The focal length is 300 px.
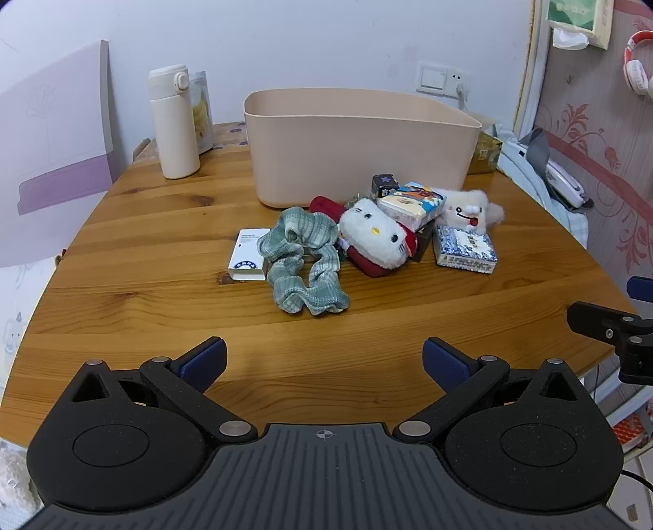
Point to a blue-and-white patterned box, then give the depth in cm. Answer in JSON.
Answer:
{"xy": [465, 246], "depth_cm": 28.3}

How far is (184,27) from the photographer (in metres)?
0.477

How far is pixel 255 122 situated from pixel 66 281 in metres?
0.277

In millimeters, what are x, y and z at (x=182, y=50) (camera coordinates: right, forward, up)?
(-331, 515, 505)

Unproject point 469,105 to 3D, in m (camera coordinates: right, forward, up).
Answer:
(0.425, 0.735, 0.479)

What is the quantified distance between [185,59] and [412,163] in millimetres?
600

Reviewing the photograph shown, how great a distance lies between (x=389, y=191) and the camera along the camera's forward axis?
315 mm

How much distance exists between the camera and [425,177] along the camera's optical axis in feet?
1.119

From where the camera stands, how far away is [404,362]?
0.213 meters

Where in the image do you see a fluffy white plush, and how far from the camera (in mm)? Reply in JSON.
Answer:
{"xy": [473, 210], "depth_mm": 305}

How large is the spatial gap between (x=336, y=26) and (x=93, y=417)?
789mm

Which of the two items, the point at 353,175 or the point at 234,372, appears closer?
the point at 234,372

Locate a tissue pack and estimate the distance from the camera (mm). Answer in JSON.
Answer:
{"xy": [412, 201], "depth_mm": 278}

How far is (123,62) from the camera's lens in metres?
0.485

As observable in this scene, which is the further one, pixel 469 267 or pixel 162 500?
pixel 469 267

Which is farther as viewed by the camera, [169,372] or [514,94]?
[514,94]

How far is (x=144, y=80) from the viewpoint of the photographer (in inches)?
21.10

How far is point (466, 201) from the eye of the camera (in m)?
0.308

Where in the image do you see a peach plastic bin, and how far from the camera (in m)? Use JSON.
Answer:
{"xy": [359, 150], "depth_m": 0.302}

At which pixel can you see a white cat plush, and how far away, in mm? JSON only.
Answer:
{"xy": [374, 239], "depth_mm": 249}

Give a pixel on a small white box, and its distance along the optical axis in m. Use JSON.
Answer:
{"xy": [247, 254], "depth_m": 0.273}

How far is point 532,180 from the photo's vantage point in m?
0.513

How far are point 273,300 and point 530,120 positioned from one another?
0.986 m
